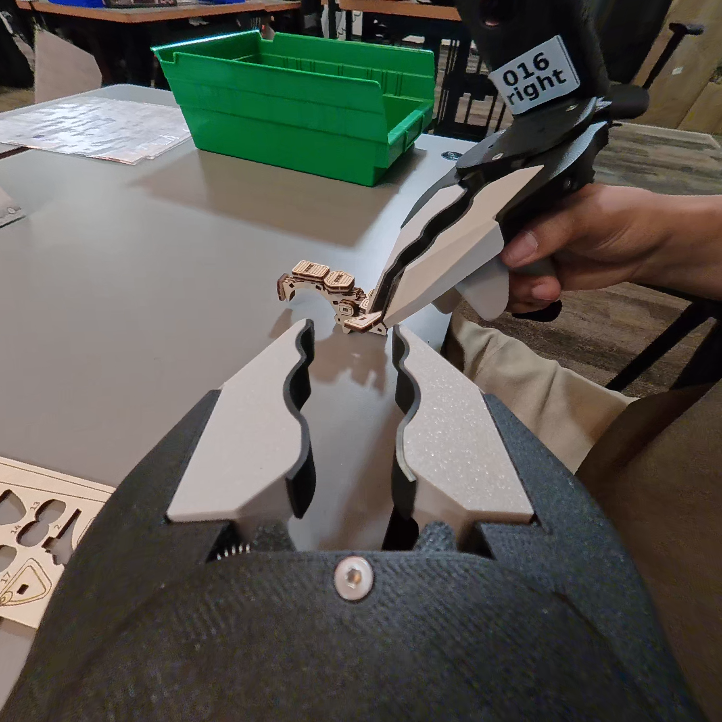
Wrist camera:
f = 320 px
In the real scene, point (x=689, y=119) and point (x=506, y=272) are separated by 446.7 centimeters, point to point.
Looking through the camera, point (x=34, y=441) is about 17.7 centimeters away.
In this image, point (x=689, y=119) is behind point (x=506, y=272) by roughly 270.2 centimeters.
The distance between the camera and point (x=330, y=173) comes out to 39.9 centimeters.
The picture puts point (x=682, y=121) at a depth of 290.0 centimeters.
Measured in 3D, the distance from point (x=682, y=121) to point (x=34, y=441) is 466.1 centimeters.
